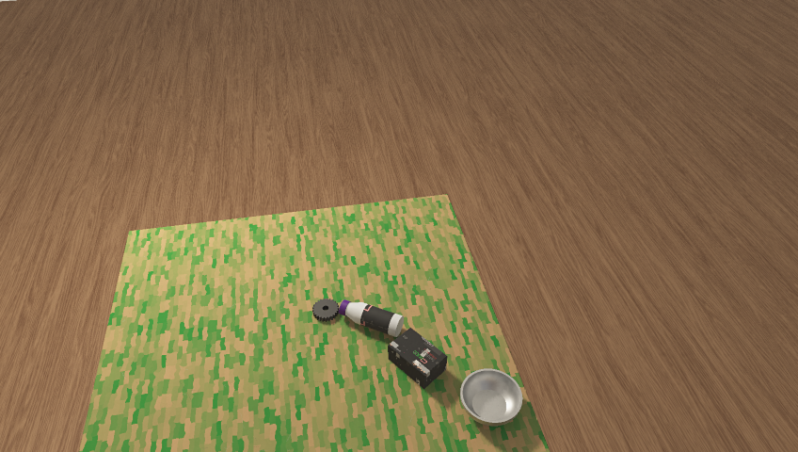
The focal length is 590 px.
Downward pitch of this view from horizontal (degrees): 41 degrees
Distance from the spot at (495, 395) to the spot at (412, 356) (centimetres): 15.9 cm
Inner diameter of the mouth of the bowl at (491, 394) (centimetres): 9.7 cm
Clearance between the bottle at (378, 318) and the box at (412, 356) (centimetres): 1.9 cm
